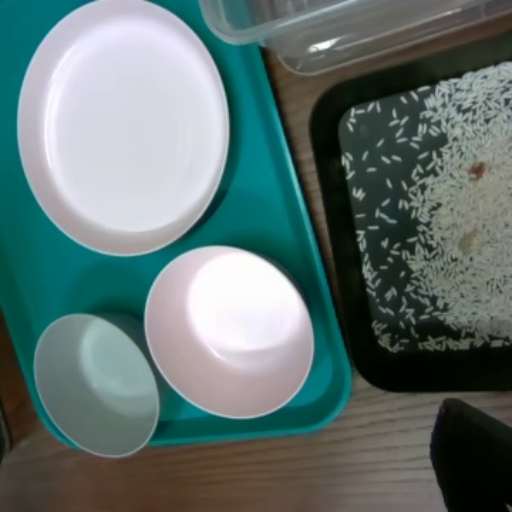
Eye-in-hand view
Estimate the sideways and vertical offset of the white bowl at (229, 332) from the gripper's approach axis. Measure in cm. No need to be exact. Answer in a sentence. The sideways and vertical offset from the gripper's axis to the white bowl at (229, 332) is 1 cm right and 13 cm down.
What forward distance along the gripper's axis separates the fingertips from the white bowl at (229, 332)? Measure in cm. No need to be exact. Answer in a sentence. Measured along the approach axis, the fingertips are short of the white bowl at (229, 332) by 22 cm.
